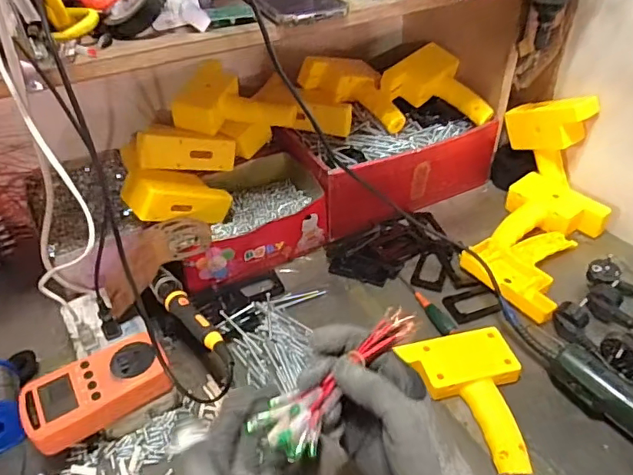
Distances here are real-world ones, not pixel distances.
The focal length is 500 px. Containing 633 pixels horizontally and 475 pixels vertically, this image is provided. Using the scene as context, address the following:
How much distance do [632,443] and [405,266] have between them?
1.027ft

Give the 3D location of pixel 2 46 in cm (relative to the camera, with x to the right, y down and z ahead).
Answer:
(-24.1, -14.7, 38.6)

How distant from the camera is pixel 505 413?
47.9 centimetres

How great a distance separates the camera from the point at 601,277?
23.21 inches

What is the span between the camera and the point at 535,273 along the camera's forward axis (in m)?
0.618

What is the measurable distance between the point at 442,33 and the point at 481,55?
8.2 cm

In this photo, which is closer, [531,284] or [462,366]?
[462,366]

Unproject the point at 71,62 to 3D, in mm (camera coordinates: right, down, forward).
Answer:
(-214, -153, 438)

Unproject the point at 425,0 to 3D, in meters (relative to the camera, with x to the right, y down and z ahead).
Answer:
(0.126, -0.271, 0.566)

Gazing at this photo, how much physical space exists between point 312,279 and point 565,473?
0.349 metres

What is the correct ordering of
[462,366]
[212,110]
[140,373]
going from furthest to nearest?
1. [212,110]
2. [462,366]
3. [140,373]

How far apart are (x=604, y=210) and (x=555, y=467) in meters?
0.376

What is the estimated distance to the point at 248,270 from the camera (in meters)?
0.648

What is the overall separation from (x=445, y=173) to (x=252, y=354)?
0.395m

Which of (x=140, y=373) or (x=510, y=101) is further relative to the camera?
(x=510, y=101)

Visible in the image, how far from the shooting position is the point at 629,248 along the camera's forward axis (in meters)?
0.680

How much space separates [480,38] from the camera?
29.57 inches

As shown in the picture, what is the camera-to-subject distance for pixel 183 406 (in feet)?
1.669

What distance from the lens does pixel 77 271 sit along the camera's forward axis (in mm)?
610

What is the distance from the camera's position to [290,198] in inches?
29.22

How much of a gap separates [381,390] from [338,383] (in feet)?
0.099

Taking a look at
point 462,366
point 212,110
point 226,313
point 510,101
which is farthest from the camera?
point 510,101

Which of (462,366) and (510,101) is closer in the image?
(462,366)
